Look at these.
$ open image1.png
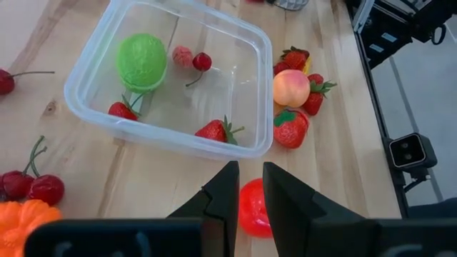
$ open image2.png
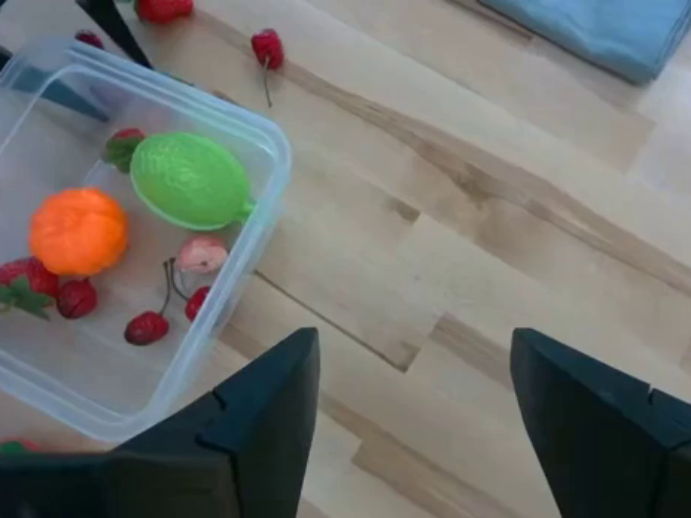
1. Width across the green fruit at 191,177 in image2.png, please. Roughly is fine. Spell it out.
Sixty-six millimetres.
